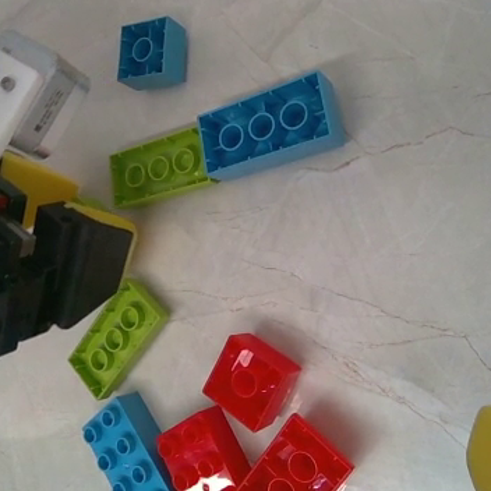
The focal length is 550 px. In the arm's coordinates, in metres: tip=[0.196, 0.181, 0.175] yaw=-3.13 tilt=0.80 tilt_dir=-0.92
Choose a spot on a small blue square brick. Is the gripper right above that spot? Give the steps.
Small blue square brick: at (154, 46)
Where the gripper would land: (399, 361)
Gap right in the image ≈ -0.108 m
Gap up in the image ≈ 0.162 m
Image right, in the arm's axes = (cos(yaw), sin(yaw)) = (cos(-3.13), sin(-3.13)) = (-1.000, -0.012)
Image up, in the arm's axes = (-sin(yaw), cos(yaw)) = (0.012, -1.000)
Move = gap right × image right + gap up × image up = -0.108 × (-1.000, -0.012) + 0.162 × (0.012, -1.000) = (0.110, -0.161) m
Target = tip + move = (0.196, 0.181) + (0.110, -0.161) = (0.306, 0.020) m
Distance to move = √(0.110² + (-0.161)²) = 0.195 m
Lined up (within 0.02 m)? 0.195 ≥ 0.02, so no
